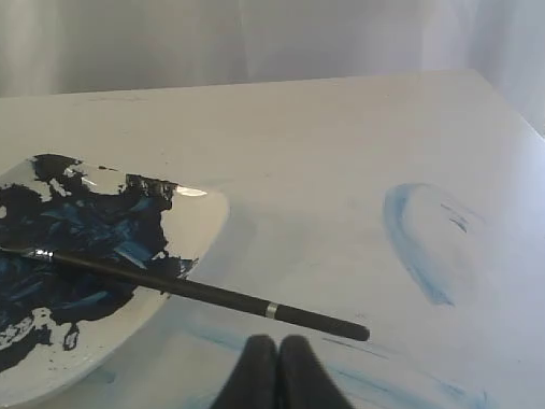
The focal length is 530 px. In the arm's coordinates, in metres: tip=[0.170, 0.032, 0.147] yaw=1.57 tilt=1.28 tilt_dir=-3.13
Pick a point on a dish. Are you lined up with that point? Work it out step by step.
Dish: at (199, 221)
Where the gripper would land if lowered straight down: below the picture
Gap right in the picture ≈ -0.060 m
Gap up in the picture ≈ 0.275 m
Picture right, in the arm's axes = (cos(yaw), sin(yaw)) = (cos(1.57), sin(1.57)) = (0.001, 1.000)
Picture up, in the arm's axes = (-sin(yaw), cos(yaw)) = (-1.000, 0.001)
Move = gap right × picture right + gap up × picture up = -0.060 × (0.001, 1.000) + 0.275 × (-1.000, 0.001) = (-0.275, -0.060) m
Goal = tip + move = (0.170, 0.032) + (-0.275, -0.060) = (-0.105, -0.028) m
Length of the move = √((-0.275)² + (-0.060)²) = 0.281 m
Lined up (within 0.02 m)? 0.281 ≥ 0.02, so no
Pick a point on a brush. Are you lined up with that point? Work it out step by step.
Brush: at (203, 291)
Where the gripper would land if lowered straight down: below the picture
Gap right in the picture ≈ -0.045 m
Gap up in the picture ≈ 0.170 m
Picture right, in the arm's axes = (cos(yaw), sin(yaw)) = (cos(1.57), sin(1.57)) = (0.001, 1.000)
Picture up, in the arm's axes = (-sin(yaw), cos(yaw)) = (-1.000, 0.001)
Move = gap right × picture right + gap up × picture up = -0.045 × (0.001, 1.000) + 0.170 × (-1.000, 0.001) = (-0.170, -0.045) m
Goal = tip + move = (0.170, 0.032) + (-0.170, -0.045) = (0.000, -0.013) m
Length of the move = √((-0.170)² + (-0.045)²) = 0.176 m
Lined up (within 0.02 m)? 0.176 ≥ 0.02, so no
